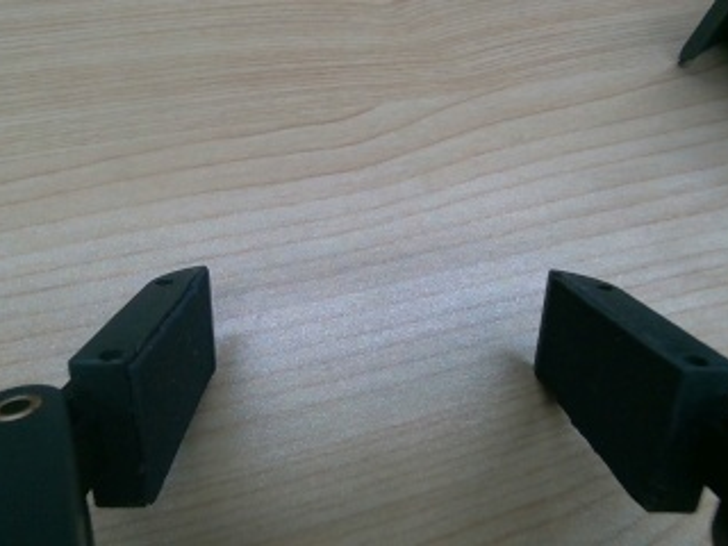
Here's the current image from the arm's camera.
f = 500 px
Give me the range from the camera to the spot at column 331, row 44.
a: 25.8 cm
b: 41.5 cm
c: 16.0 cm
c
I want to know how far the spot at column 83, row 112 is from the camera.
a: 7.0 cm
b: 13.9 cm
b
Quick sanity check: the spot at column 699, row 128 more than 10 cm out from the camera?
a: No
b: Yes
b
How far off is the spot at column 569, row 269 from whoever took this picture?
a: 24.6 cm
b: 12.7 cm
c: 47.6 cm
b
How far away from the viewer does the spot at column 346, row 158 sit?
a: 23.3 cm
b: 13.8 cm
b
